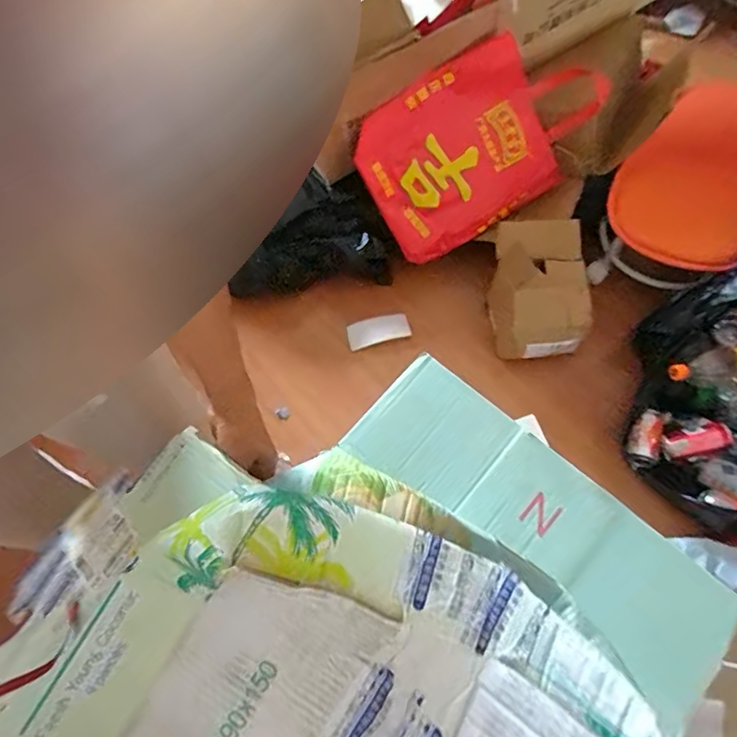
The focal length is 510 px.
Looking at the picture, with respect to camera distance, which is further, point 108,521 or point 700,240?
point 700,240

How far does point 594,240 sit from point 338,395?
714mm

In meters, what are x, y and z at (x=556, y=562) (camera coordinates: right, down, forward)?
(0.203, 0.210, 0.554)

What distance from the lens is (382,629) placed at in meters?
0.400

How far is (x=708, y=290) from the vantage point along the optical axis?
1048 mm

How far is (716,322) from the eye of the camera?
1.036 metres

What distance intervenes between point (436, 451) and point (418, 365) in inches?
4.19

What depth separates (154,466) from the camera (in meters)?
0.582

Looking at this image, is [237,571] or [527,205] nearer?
[237,571]

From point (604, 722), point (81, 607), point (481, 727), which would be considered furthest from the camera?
point (81, 607)

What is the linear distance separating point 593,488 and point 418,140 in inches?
35.20

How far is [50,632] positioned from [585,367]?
109.7 cm

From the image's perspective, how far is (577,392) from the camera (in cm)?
118.0

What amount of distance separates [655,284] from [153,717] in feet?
3.900

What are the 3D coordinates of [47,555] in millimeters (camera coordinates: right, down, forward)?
(-380, 221, 608)

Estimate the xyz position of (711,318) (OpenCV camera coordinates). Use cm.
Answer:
(69.7, -10.1, 104.2)

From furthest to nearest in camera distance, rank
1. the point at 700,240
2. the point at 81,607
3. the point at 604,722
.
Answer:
the point at 700,240, the point at 81,607, the point at 604,722

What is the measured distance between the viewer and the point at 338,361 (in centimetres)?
126.9

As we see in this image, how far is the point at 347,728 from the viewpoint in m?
0.411

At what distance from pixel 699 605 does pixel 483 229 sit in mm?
908

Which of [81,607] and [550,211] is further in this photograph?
[550,211]

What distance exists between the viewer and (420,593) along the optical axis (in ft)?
1.314

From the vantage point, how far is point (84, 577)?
21.20 inches
